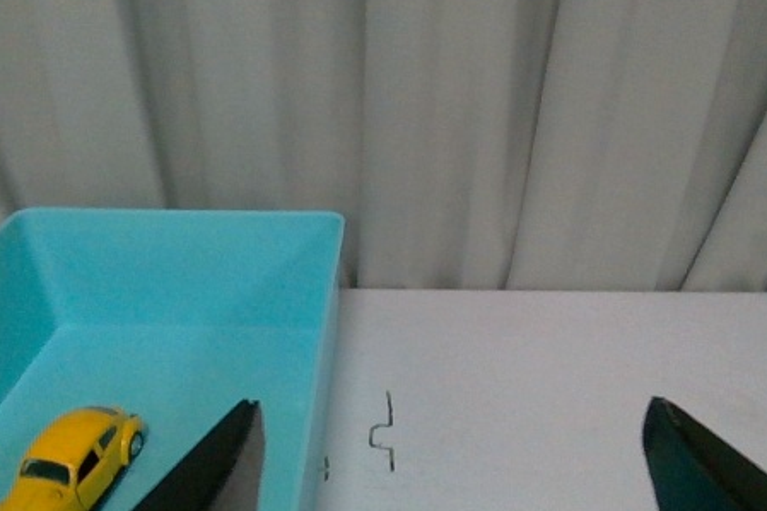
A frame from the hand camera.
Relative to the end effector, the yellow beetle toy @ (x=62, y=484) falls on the left.
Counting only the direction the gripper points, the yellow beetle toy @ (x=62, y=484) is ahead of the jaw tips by 18 centimeters.
